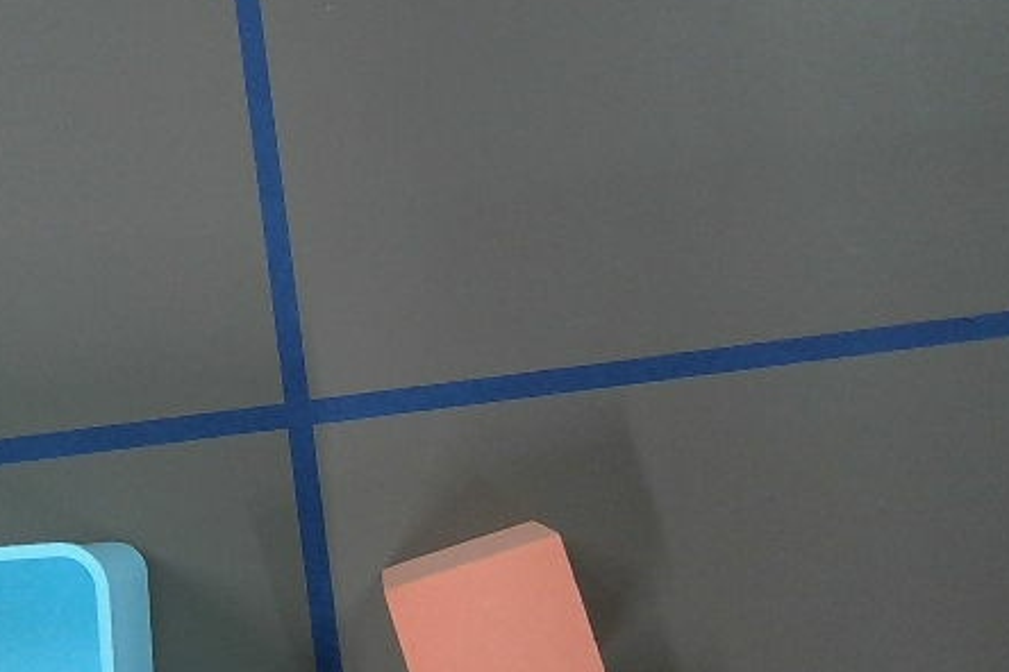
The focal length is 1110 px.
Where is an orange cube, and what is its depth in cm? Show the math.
Location: (487, 611)
Edge pixels: (409, 669), (584, 612)
Size in pixels = sqrt((584 - 409)**2 + (669 - 612)**2) = 184 px
Actual size ~ 6.0 cm
Depth = focal length * actual size / size in pixels = 1110 * 6.0 / 184 = 36.2 cm
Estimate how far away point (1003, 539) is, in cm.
42.6
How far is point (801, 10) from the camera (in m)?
0.450
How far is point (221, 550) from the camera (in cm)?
42.7
